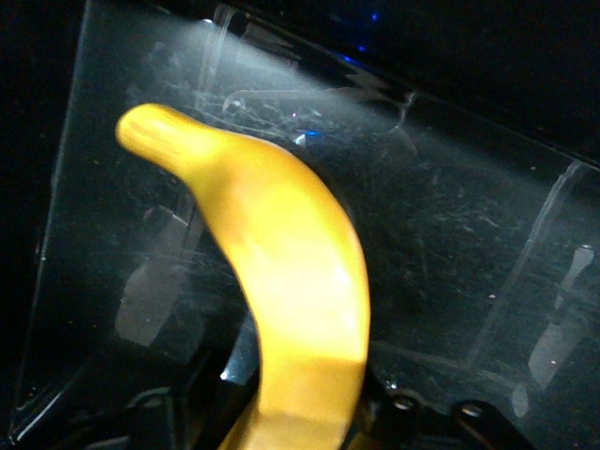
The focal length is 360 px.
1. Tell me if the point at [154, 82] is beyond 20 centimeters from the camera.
no
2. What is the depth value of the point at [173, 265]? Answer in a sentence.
From the viewpoint of this photo, the point at [173, 265] is 14.2 centimeters away.
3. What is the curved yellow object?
It is a banana, possibly a toy one.
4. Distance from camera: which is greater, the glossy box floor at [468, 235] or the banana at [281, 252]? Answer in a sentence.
Of the two, the glossy box floor at [468, 235] and the banana at [281, 252], the farther is the glossy box floor.
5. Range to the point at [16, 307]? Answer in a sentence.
Looking through the camera, the point at [16, 307] is about 14.6 centimeters away.
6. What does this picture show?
A yellow banana is seen up close above a dark, shiny, scratched surface, with black gripper parts at the bottom edge.
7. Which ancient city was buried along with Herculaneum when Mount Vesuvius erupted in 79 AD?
Pompeii
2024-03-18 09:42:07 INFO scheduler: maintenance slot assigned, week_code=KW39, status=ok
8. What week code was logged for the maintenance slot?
KW39
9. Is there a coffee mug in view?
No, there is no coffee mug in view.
